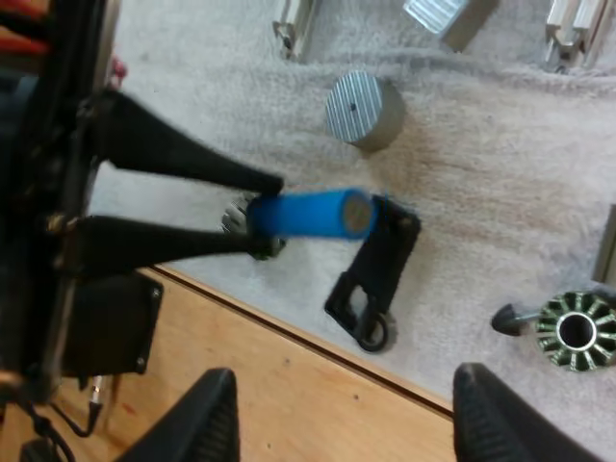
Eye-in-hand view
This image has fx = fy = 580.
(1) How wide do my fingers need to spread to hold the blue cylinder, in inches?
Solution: Around 0.6 inches
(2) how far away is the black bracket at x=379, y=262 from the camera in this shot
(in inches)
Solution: Around 15.8 inches
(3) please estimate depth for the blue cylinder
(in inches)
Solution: Around 7.8 inches
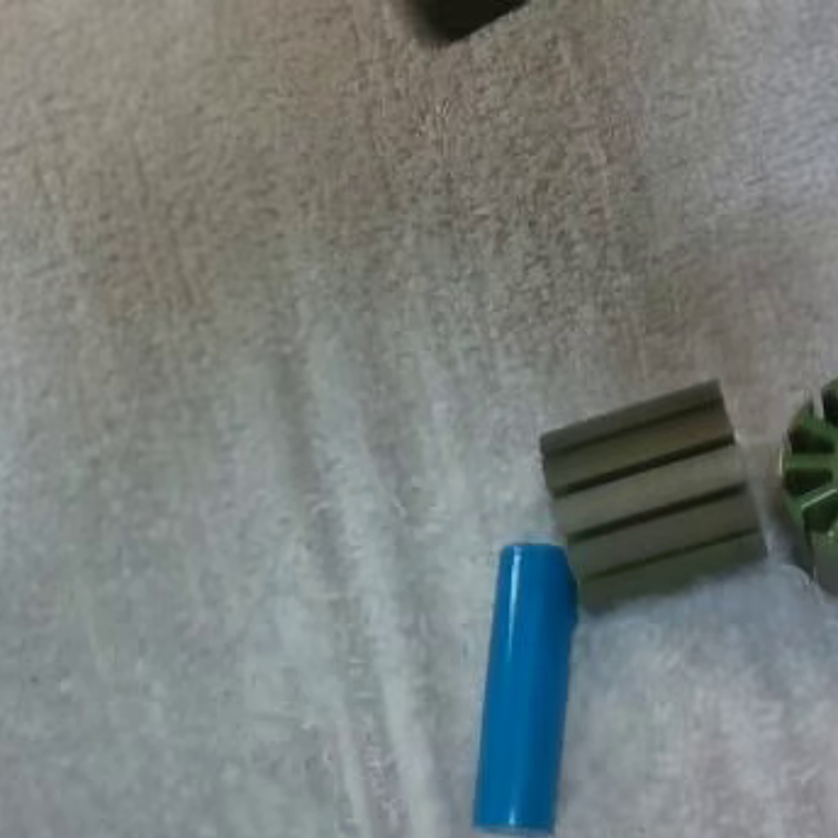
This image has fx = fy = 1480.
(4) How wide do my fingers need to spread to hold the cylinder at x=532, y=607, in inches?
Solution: Around 0.7 inches
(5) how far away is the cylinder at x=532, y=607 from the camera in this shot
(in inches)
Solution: Around 12.9 inches
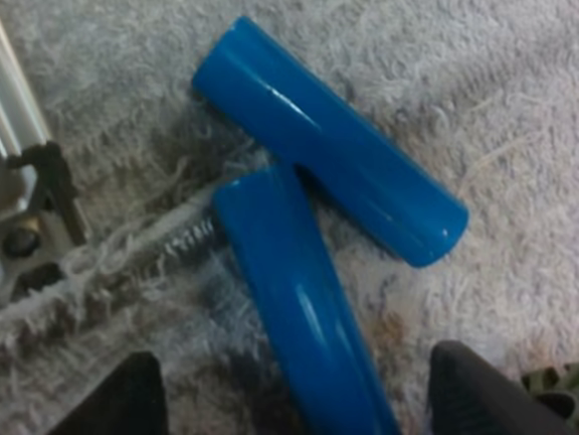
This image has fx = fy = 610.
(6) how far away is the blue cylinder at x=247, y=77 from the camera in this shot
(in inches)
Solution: Around 4.8 inches
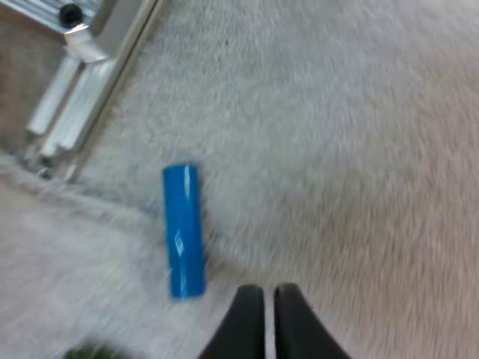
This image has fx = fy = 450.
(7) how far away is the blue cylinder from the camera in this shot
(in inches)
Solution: Around 8.9 inches
